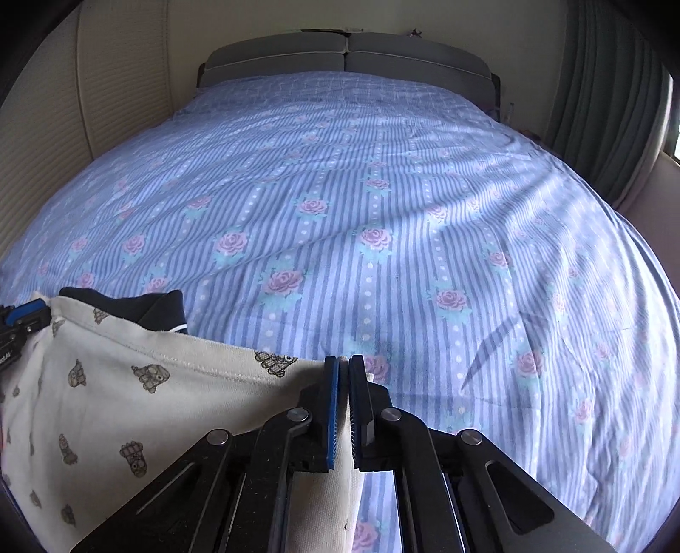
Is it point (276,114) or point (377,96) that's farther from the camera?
Point (377,96)
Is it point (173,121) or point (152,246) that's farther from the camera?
Point (173,121)
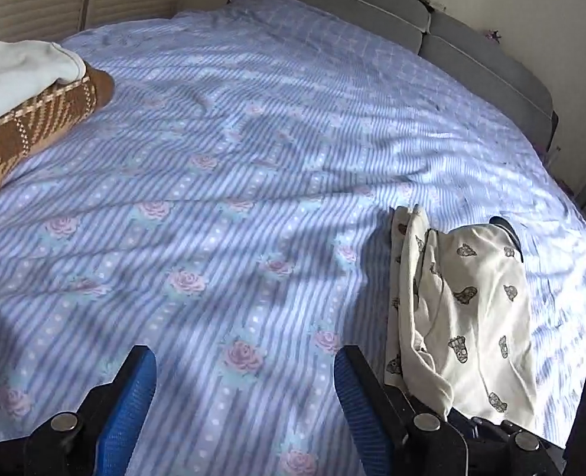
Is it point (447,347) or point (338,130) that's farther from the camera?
Point (338,130)
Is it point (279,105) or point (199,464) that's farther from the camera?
Point (279,105)
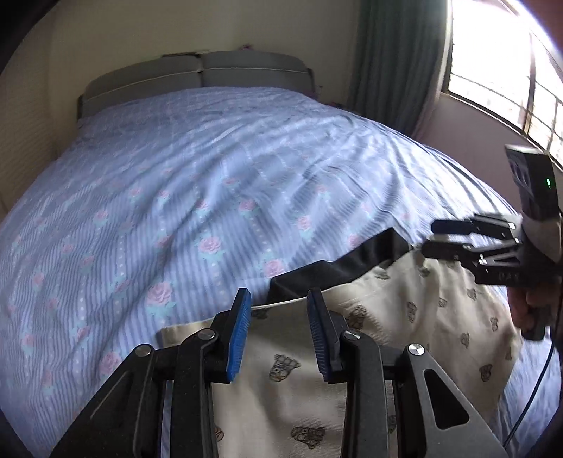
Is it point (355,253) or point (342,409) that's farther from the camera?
Point (355,253)
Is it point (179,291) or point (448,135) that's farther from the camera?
Point (448,135)
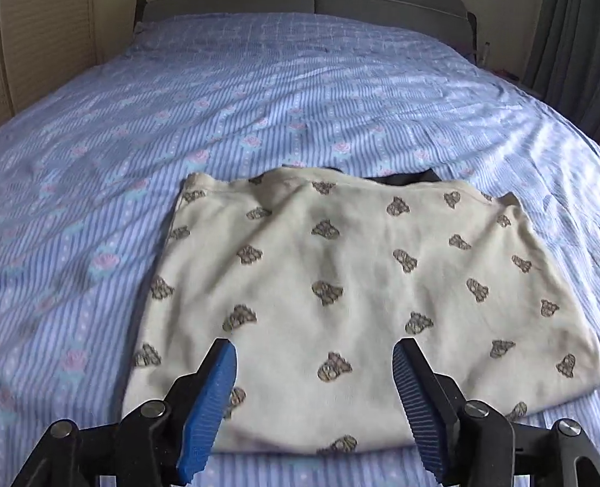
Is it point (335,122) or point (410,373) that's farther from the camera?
Point (335,122)
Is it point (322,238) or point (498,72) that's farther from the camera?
Point (498,72)
